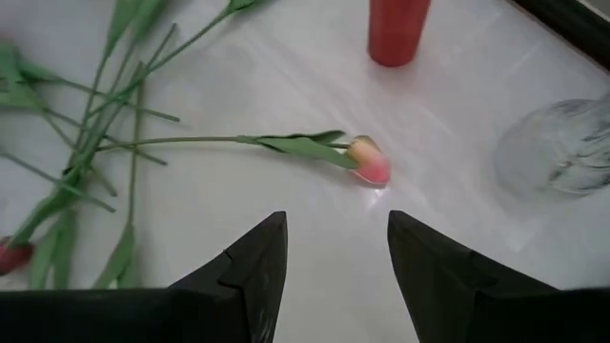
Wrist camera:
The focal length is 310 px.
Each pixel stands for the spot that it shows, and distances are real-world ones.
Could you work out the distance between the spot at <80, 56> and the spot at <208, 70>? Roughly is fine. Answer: Measured point to point, the spot at <80, 56> and the spot at <208, 70> are 18 cm apart.
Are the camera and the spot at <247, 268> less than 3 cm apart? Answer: No
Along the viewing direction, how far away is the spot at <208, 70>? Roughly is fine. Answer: Along the camera's viewing axis, the spot at <208, 70> is 35 cm out.
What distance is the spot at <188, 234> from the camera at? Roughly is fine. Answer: The distance from the camera to the spot at <188, 234> is 31 cm.
